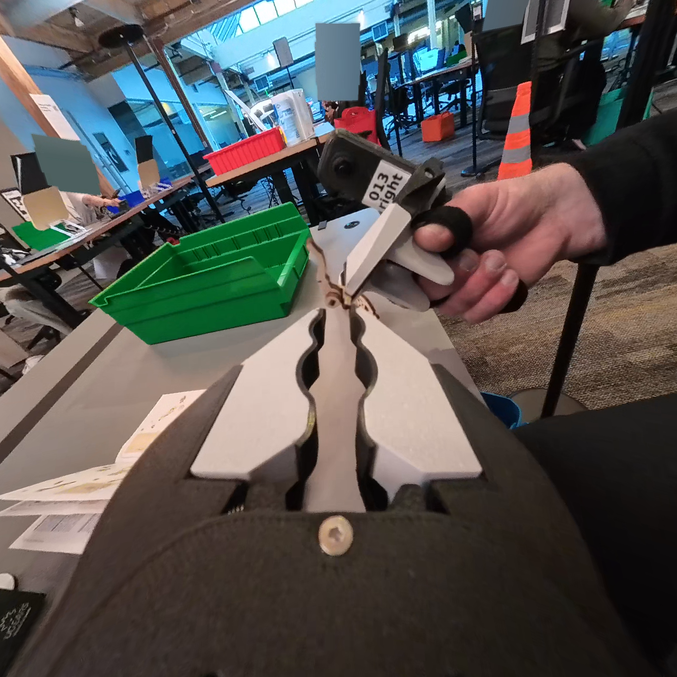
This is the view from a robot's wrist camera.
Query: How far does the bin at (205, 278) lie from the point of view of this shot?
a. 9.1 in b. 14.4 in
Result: b
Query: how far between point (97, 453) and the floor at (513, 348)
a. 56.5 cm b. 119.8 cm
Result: b
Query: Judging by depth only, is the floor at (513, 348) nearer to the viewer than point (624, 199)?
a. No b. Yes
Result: a
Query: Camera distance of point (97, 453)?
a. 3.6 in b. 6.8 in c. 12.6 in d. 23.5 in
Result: c
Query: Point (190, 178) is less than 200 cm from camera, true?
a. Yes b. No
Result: b
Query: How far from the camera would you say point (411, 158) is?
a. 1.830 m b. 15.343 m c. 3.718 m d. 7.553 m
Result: c
